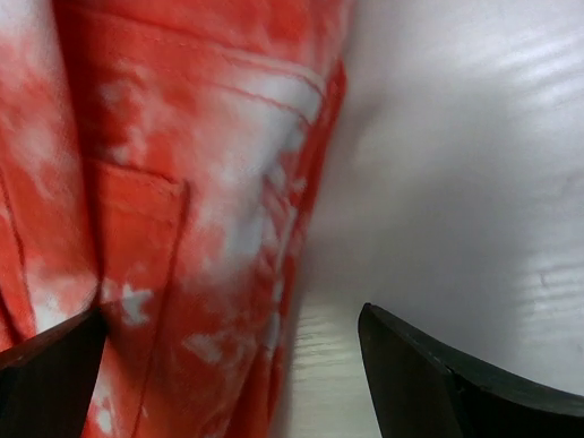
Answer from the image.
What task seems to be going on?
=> Probably picking up or folding fabric.
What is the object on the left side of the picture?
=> It is a piece of red and white mottled fabric with stitched seams, probably a garment.
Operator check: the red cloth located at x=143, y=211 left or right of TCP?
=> left
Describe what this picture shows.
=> A close-up view shows red and white mottled fabric with stitched seams lying on a pale grey surface, with two dark gripper fingers at the bottom edge.
